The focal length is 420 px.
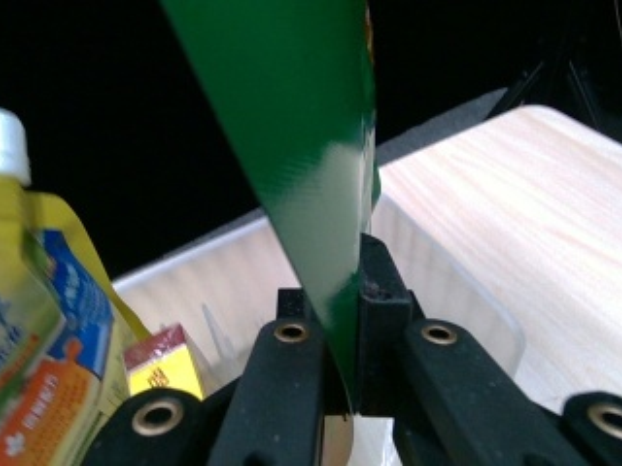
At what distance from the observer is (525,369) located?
0.25 metres

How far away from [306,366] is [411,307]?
0.070 feet

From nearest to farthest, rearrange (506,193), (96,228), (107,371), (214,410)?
(214,410), (107,371), (506,193), (96,228)

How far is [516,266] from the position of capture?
301 millimetres

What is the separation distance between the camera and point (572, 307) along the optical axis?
0.27 metres

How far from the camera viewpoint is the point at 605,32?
40.56 inches

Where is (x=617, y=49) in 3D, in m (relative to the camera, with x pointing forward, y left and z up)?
(1.034, -0.738, 0.444)

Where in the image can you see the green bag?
(306, 146)

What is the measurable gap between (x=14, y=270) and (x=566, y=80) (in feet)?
4.36

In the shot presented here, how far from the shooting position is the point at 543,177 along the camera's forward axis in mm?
356

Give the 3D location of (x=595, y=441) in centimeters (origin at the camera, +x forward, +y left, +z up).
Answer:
(5.2, -3.5, -2.6)

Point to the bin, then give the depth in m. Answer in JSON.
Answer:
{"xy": [459, 282], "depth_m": 0.202}

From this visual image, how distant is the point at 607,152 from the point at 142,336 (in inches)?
15.37

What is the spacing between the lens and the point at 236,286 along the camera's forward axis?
0.25 metres

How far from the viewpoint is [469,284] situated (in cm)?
19.5

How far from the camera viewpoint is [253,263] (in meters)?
0.24

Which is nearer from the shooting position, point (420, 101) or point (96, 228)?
point (96, 228)

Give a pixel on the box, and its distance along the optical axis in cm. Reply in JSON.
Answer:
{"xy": [164, 358], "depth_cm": 14.7}

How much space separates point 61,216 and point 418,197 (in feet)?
0.91

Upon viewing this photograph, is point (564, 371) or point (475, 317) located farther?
point (564, 371)
